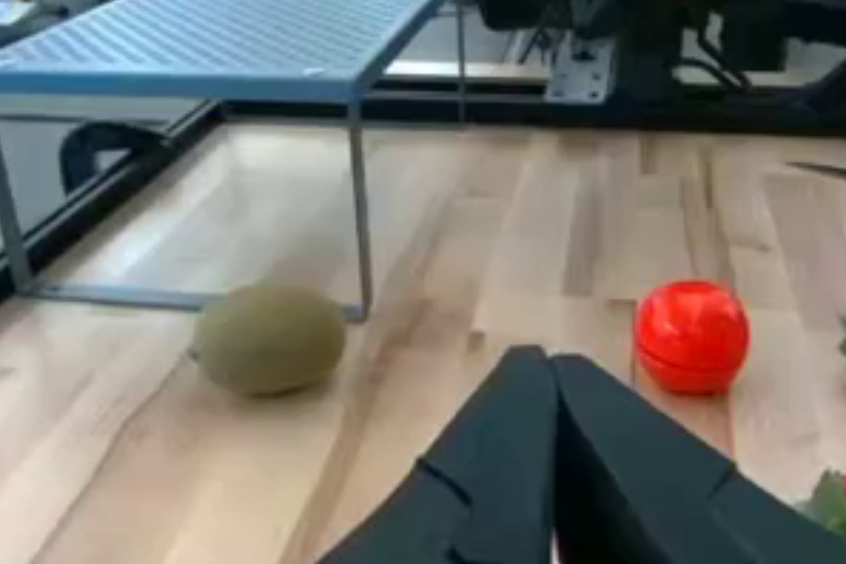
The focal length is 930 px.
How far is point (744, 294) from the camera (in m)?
0.438
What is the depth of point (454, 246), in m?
0.492
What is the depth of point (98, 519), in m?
0.338
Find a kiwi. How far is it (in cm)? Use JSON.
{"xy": [269, 346], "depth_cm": 39.1}
